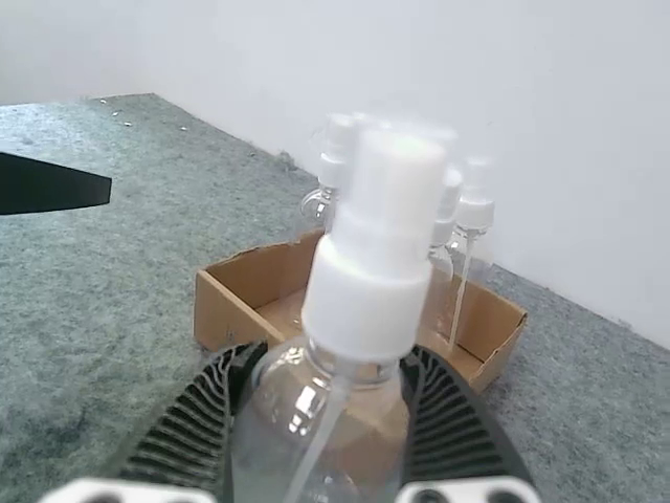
the surface at <507, 77> camera distance = 0.435 m
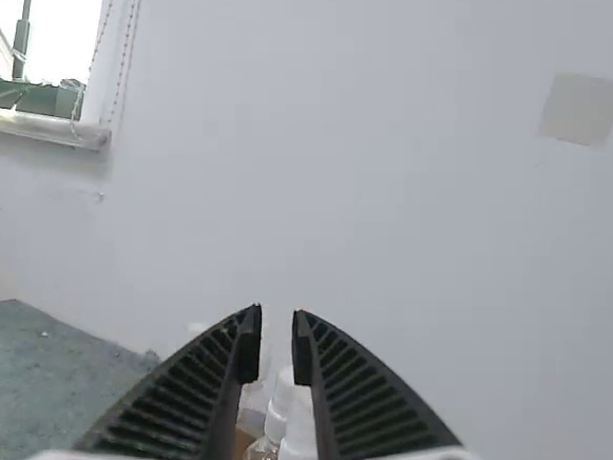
the surface at <494, 262> camera distance = 0.448 m
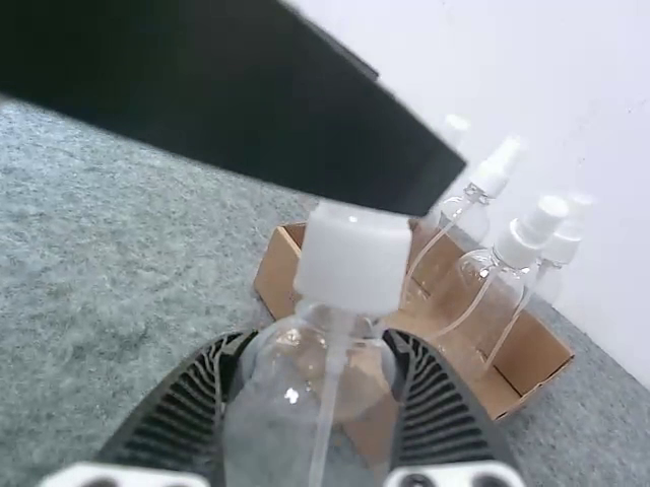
the bottle at <306, 407> camera distance = 0.103 m
